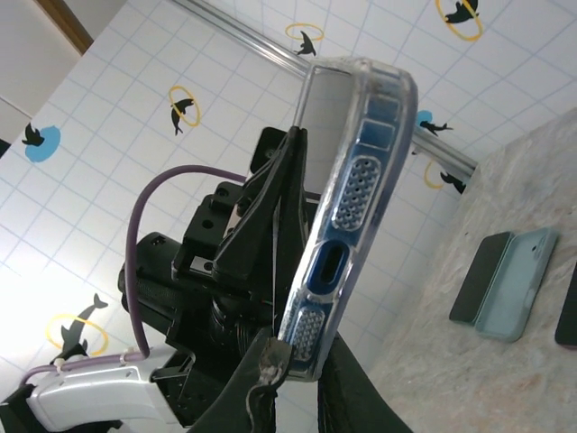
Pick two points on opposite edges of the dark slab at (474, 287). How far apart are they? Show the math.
True span ≈ 14.4 cm
Endpoints: (460, 321), (499, 233)
Span in the image = √((499 − 460)² + (321 − 233)²) = 96 px
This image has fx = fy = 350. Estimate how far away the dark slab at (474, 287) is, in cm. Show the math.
Depth = focal length × true span / span in the image = 350 × 14.4 / 96 = 52.5 cm
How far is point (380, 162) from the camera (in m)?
0.062
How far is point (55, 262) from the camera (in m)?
0.770
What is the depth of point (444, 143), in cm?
84.5
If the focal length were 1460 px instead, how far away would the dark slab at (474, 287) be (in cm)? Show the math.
Depth = focal length × true span / span in the image = 1460 × 14.4 / 96 = 219.0 cm
